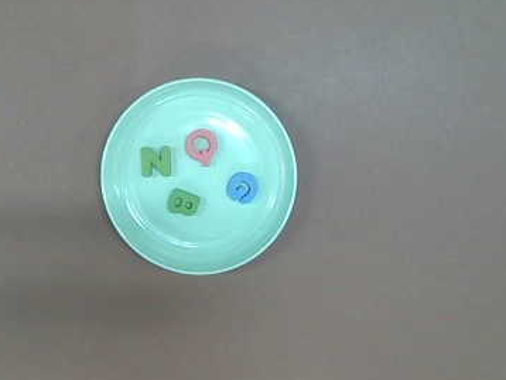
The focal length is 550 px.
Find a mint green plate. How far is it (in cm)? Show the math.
Location: (198, 158)
Edge pixels: (102, 176), (296, 176)
Apparent size = 296 - 102 = 194 px
True size: about 19.6 cm
Distance = focal length * true size / apparent size = 550 * 19.6 / 194 = 55.6 cm
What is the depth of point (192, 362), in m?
0.613
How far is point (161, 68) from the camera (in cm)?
55.9
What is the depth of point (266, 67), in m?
0.556
